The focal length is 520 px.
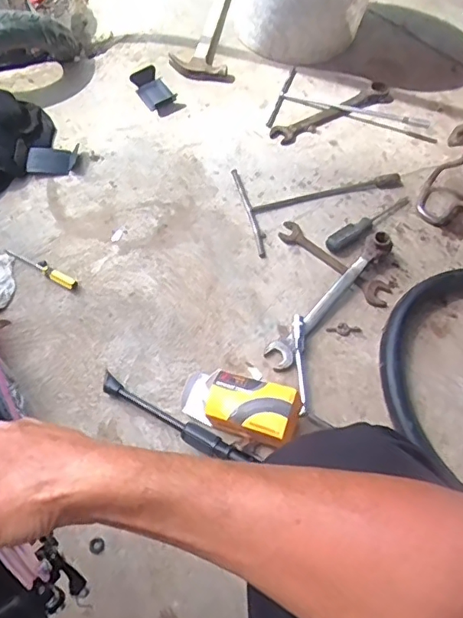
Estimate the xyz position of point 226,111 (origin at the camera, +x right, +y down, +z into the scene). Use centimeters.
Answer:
(-1.0, -39.7, 101.7)

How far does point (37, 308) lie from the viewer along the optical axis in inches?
32.54

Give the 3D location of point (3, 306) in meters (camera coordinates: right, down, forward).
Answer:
(-0.371, -0.004, 0.829)

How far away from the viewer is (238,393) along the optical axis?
68.6cm

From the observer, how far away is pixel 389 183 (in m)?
0.958

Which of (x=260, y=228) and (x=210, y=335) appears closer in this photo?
(x=210, y=335)

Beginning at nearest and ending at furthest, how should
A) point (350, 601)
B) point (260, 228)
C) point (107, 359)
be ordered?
point (350, 601) < point (107, 359) < point (260, 228)

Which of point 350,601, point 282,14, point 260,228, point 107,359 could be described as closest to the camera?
point 350,601

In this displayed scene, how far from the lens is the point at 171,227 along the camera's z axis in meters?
0.894

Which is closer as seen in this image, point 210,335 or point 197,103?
point 210,335

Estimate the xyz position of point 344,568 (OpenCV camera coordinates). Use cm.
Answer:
(5.9, 13.5, 29.7)

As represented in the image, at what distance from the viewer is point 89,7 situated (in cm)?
133.3

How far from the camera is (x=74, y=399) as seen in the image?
2.476ft

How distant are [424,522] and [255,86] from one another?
948 mm

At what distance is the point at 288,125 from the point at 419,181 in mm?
265

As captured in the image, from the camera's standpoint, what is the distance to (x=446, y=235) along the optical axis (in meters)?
0.921

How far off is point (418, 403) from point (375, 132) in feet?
1.819

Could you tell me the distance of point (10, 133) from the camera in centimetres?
93.8

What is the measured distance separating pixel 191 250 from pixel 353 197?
1.006ft

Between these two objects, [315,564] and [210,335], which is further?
[210,335]

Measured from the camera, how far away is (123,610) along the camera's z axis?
631 mm

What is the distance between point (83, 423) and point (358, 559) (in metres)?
0.520

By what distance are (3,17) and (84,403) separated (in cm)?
77.1
